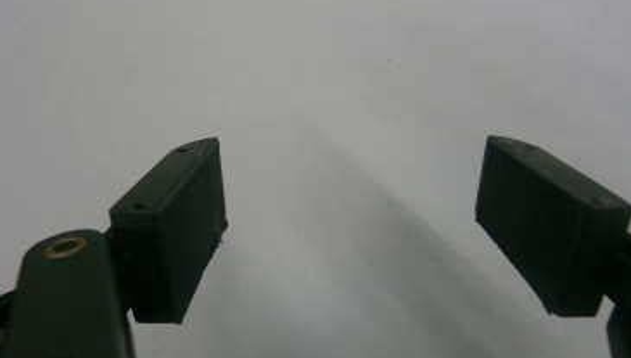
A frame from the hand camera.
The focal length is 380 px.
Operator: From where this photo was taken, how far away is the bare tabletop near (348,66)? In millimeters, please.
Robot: Estimated at 173 millimeters.
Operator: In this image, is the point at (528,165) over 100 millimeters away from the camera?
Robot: no
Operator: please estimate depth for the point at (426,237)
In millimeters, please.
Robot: It's 137 millimeters away.
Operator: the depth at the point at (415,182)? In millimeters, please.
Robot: Depth: 146 millimeters.
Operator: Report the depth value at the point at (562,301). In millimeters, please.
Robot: Roughly 74 millimeters.
